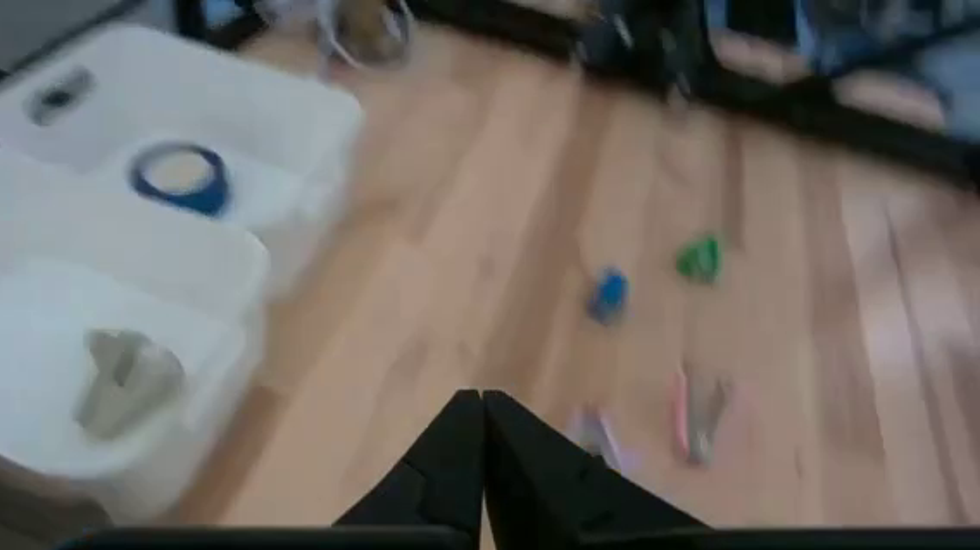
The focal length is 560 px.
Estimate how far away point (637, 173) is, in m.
0.496
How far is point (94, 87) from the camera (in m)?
0.381
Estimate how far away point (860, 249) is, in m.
0.472
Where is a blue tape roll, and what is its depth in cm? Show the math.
Pixel: (207, 200)
Edge pixels: (135, 160), (228, 188)
Span in the image = sqrt((228 - 135)**2 + (188 - 160)**2) = 97 px
Actual span ~ 6.4 cm
Distance = focal length * actual span / span in the image = 560 * 6.4 / 97 = 36.9 cm
